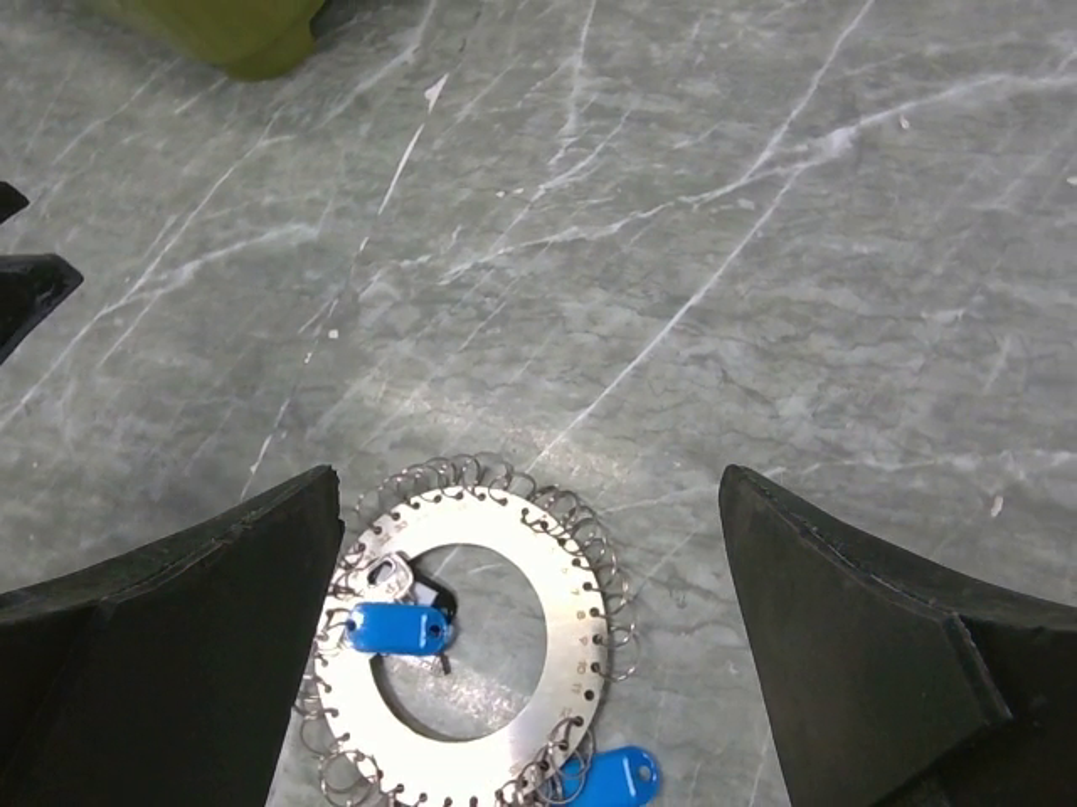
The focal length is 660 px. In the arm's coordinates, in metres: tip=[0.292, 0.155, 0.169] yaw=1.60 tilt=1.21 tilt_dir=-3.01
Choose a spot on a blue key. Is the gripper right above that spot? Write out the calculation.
Blue key: pixel (391, 629)
Where the gripper would land: (637, 549)
Error right in the picture ≈ -0.111 m
Error up in the picture ≈ -0.035 m
Picture right, in the arm's axes = (cos(yaw), sin(yaw)) = (cos(1.60), sin(1.60)) = (-0.029, 1.000)
Picture up, in the arm's axes = (-sin(yaw), cos(yaw)) = (-1.000, -0.029)
Move = error right · picture right + error up · picture up = -0.111 · (-0.029, 1.000) + (-0.035) · (-1.000, -0.029) = (0.038, -0.110) m
Goal = tip + move = (0.292, 0.155) + (0.038, -0.110) = (0.330, 0.045) m
Distance to move = √(0.038² + (-0.110)²) = 0.116 m
Lined up (within 0.02 m)? 0.116 ≥ 0.02, so no
